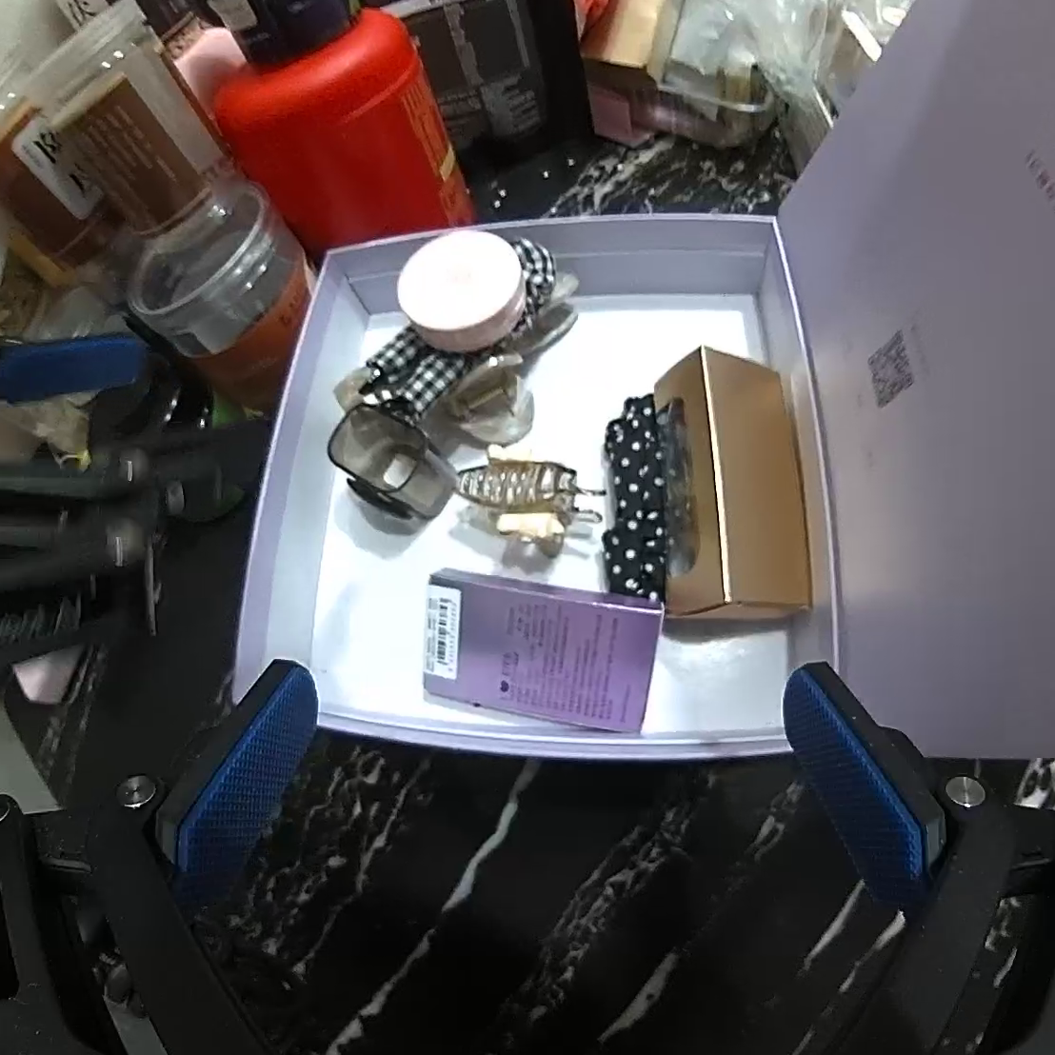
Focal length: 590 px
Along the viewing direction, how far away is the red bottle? About 8.4 inches.
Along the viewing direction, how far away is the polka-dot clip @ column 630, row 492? About 9.3 inches.
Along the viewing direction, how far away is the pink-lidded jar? About 8.6 inches.
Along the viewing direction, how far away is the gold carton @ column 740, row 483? About 8.0 inches.
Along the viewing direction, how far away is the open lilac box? About 9.3 inches.
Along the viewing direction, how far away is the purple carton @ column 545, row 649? About 8.6 inches.
